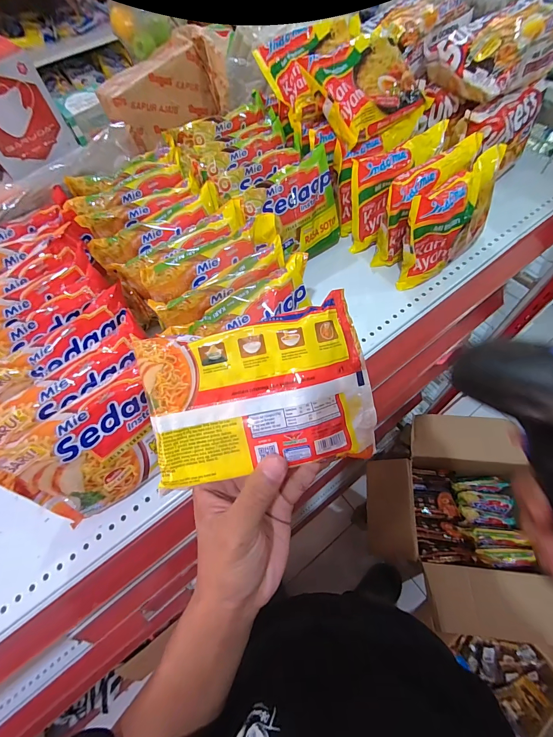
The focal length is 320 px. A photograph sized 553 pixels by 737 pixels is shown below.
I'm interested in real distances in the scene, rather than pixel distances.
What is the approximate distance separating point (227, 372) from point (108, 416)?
0.385 ft

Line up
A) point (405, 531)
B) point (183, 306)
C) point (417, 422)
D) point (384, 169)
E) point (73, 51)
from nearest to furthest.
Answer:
point (183, 306) < point (384, 169) < point (405, 531) < point (417, 422) < point (73, 51)

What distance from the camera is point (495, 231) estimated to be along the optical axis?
1.411 ft

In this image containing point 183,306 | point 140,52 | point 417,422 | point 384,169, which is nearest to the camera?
point 183,306

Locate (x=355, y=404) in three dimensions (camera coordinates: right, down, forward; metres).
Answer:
(0.054, 0.025, 0.221)

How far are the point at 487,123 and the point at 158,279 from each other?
42.3cm

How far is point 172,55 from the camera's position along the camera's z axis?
43.0 centimetres

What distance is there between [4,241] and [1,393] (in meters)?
0.183

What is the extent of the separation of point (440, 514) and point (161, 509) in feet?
2.658

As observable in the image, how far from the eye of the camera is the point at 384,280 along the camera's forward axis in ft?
1.335

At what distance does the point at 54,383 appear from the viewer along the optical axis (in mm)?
262

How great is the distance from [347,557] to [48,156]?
1490mm

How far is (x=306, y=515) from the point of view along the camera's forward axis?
48.54 inches

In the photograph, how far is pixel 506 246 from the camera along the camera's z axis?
41.3 centimetres

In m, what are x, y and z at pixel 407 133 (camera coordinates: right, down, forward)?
(0.159, -0.286, 0.393)

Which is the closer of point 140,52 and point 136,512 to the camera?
point 136,512

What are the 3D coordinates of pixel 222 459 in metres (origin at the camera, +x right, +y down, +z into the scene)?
(-0.035, 0.060, 0.211)

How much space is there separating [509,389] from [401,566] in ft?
4.190

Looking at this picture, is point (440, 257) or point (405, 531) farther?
point (405, 531)

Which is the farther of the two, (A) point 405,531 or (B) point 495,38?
(A) point 405,531

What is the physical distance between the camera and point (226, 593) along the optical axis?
20.6 cm

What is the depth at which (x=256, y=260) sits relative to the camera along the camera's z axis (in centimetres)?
30.6

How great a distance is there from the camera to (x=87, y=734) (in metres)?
0.263
